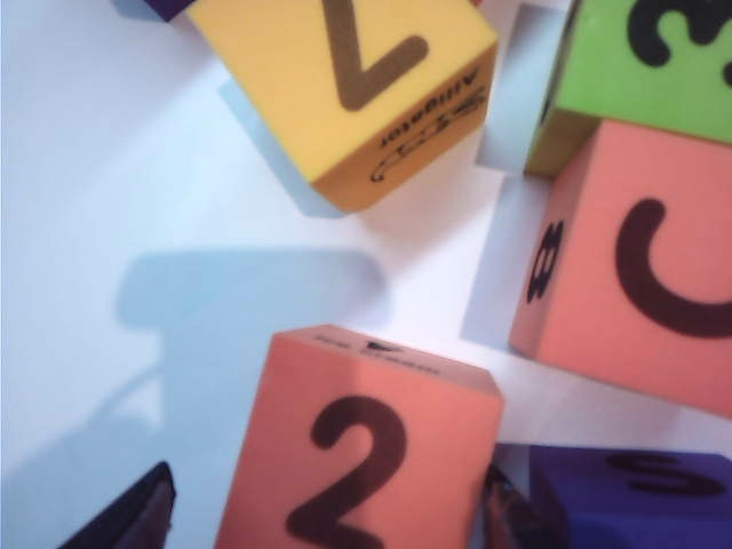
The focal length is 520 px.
**Question:** The spot at (69, 112) or the spot at (413, 419): which one is nearer the camera? Format: JSON
**Answer:** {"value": "spot at (413, 419)"}

**Question:** The spot at (145, 74) or the purple block at pixel (641, 493): which one is nearer the camera? Format: JSON
**Answer:** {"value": "purple block at pixel (641, 493)"}

**Question:** The spot at (320, 408) or the spot at (105, 470): which one is nearer the camera? Format: JSON
**Answer:** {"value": "spot at (320, 408)"}

**Question:** The spot at (64, 208) or the spot at (303, 519): which one is nearer the camera? Format: JSON
**Answer:** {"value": "spot at (303, 519)"}

**Question:** Next, the distance between the spot at (64, 208) and the spot at (320, 408). Answer in cm. Format: JSON
**Answer:** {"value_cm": 12.4}

